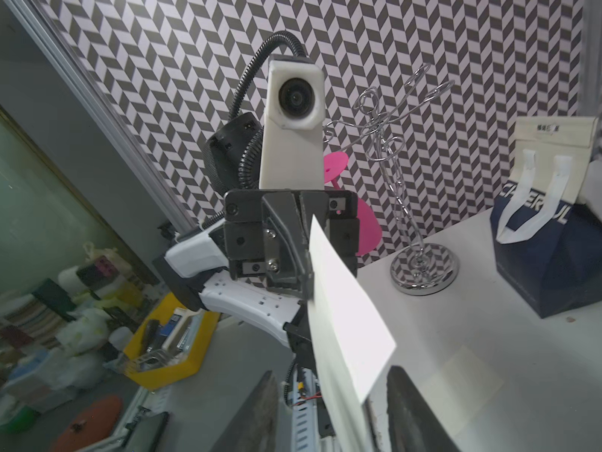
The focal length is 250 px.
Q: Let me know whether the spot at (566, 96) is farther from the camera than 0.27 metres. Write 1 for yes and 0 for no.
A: 1
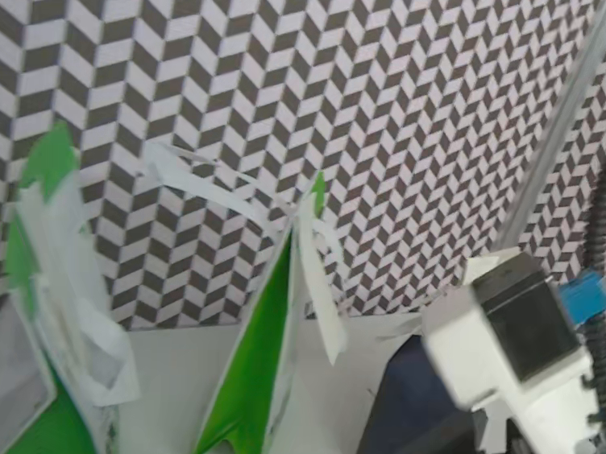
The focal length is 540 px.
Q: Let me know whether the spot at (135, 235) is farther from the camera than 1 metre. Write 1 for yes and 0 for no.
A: 0
